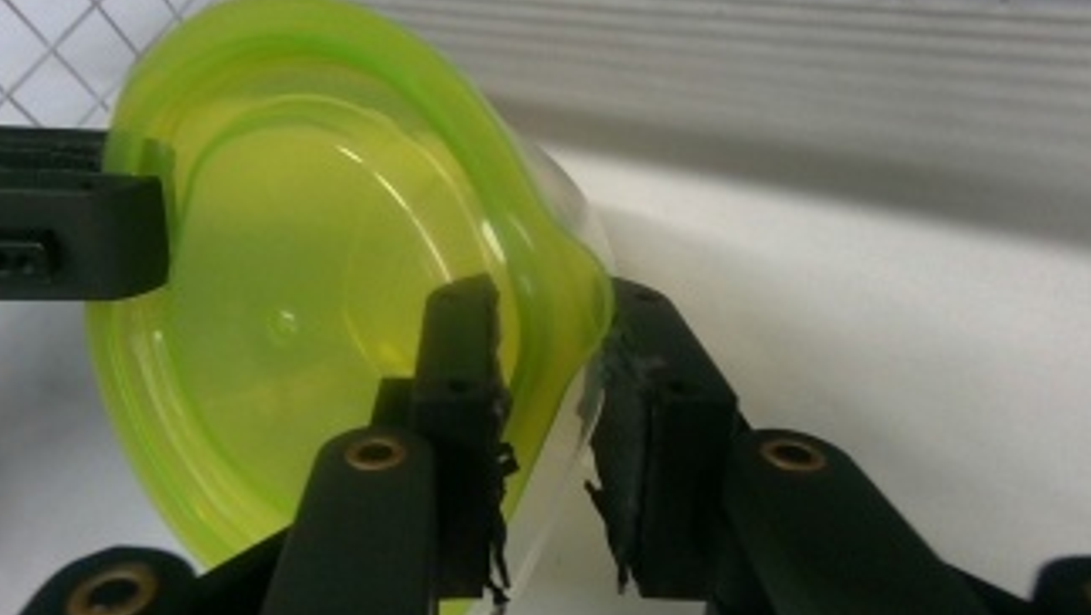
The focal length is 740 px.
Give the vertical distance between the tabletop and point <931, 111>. 0.0 cm
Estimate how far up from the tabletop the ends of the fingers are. 6.0 cm
